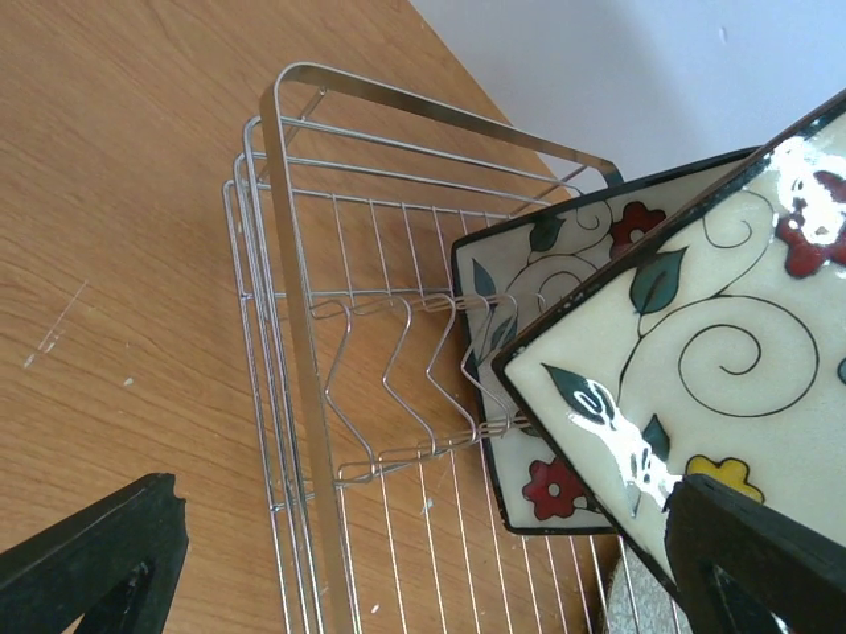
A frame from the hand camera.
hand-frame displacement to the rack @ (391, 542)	left 2 cm; down 20 cm; forward 17 cm
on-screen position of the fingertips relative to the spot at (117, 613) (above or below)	above
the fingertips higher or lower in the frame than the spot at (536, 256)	lower
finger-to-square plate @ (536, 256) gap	28 cm
